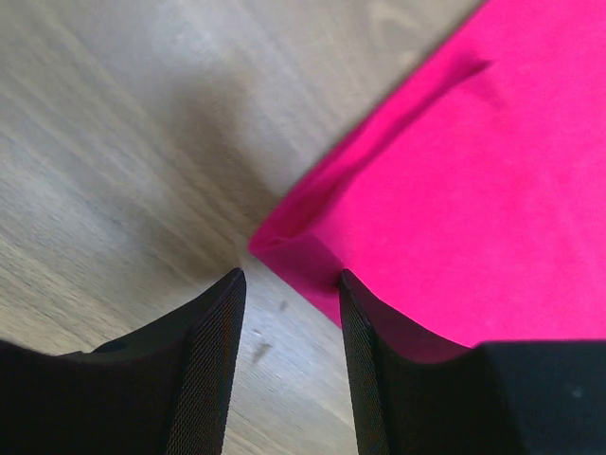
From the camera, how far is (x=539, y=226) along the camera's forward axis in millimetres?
183

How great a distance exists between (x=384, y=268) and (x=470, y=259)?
1.78 inches

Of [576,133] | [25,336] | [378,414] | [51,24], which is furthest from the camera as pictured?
[576,133]

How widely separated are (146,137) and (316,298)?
0.307ft

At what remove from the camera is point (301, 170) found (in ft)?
0.48

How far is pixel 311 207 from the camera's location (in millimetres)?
149

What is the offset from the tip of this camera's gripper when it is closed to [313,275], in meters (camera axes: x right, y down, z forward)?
(0.010, 0.000, 0.009)

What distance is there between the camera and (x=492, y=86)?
0.15 m

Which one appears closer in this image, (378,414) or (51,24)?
(378,414)

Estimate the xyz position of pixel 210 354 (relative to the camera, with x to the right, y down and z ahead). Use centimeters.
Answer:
(-2.5, 3.2, 9.8)

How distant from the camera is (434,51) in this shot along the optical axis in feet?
0.47

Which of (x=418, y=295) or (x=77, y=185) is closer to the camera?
(x=77, y=185)

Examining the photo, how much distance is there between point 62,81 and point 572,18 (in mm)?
198

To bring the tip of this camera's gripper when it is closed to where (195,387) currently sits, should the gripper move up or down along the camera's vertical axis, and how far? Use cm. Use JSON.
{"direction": "down", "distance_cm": 1.7}

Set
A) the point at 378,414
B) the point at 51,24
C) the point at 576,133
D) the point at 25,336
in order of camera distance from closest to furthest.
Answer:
the point at 378,414
the point at 51,24
the point at 25,336
the point at 576,133

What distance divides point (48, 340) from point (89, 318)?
0.02 metres

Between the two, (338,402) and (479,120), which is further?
(338,402)

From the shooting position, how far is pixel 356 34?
136mm

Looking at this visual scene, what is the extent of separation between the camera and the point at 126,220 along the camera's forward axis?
0.14m

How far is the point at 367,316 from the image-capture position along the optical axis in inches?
3.70

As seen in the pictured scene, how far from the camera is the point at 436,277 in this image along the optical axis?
0.580ft

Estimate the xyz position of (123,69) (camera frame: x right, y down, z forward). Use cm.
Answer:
(-6.0, -5.4, 12.1)

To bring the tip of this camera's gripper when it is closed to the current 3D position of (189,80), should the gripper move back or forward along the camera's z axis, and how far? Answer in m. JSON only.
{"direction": "back", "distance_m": 0.022}

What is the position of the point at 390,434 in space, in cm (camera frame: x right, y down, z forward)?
(1.6, 3.7, 6.7)

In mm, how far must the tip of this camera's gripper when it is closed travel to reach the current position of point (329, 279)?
20

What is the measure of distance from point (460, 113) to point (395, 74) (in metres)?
0.03

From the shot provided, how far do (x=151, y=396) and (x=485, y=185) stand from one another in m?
0.16
